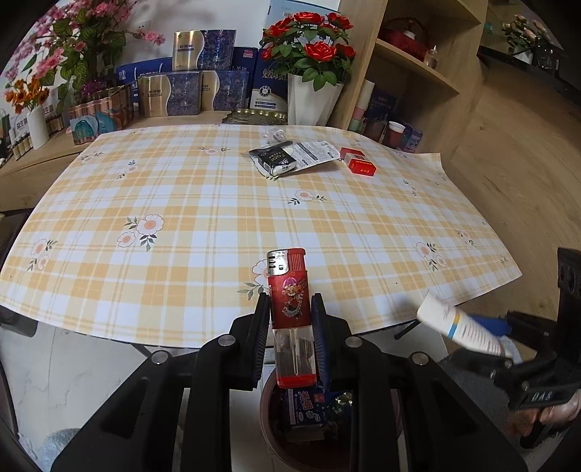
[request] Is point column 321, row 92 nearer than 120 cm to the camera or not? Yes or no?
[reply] Yes.
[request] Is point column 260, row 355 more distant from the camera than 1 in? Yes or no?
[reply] Yes.
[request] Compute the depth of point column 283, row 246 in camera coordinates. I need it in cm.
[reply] 27.7
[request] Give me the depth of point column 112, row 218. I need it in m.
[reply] 0.246
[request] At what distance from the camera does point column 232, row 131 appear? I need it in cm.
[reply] 50.4
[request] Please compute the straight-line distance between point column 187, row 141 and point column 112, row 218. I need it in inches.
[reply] 10.6
